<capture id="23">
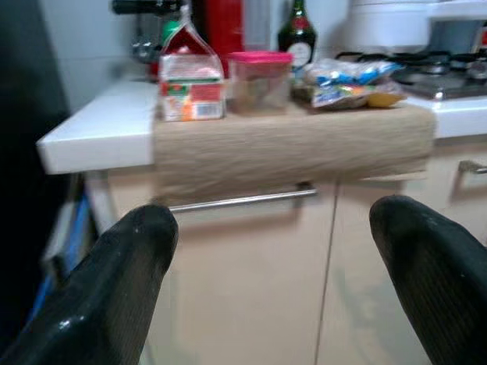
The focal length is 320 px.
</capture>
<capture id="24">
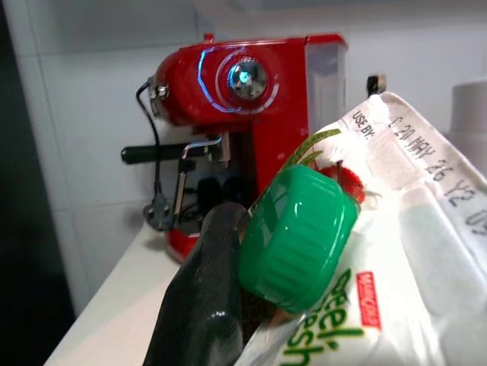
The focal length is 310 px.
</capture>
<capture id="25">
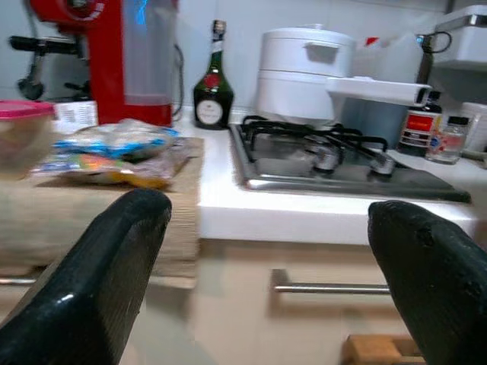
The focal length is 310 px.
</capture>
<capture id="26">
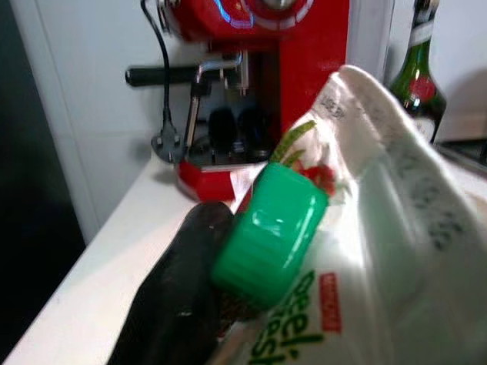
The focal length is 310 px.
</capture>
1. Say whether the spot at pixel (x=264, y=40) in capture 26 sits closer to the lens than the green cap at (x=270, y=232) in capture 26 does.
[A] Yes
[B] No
[B]
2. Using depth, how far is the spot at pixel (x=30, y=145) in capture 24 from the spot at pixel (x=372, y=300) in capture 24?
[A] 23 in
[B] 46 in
[A]
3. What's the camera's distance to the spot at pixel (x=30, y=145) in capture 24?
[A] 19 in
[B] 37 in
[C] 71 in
[A]
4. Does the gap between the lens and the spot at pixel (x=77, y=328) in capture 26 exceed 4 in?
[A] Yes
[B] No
[A]
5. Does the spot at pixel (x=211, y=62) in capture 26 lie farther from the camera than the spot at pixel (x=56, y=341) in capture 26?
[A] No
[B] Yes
[B]
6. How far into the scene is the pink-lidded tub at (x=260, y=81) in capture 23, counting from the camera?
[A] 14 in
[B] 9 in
[A]
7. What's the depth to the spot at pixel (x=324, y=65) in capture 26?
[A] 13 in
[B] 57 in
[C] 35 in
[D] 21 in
[A]
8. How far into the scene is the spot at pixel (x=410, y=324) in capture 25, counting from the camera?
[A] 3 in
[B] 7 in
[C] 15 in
[A]
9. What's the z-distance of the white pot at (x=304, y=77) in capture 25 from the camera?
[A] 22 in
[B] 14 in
[A]
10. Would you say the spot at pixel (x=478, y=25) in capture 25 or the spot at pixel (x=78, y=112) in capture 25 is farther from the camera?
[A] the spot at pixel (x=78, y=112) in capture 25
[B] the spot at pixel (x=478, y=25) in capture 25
[B]
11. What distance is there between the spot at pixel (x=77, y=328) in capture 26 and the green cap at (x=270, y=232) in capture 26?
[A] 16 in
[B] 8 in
[B]
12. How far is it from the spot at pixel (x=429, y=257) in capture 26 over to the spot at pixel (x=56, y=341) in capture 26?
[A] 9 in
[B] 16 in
[A]
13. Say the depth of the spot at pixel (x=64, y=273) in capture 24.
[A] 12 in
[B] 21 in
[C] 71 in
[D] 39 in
[B]
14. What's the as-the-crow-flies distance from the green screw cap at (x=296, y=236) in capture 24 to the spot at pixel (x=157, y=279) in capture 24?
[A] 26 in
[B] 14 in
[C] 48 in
[B]
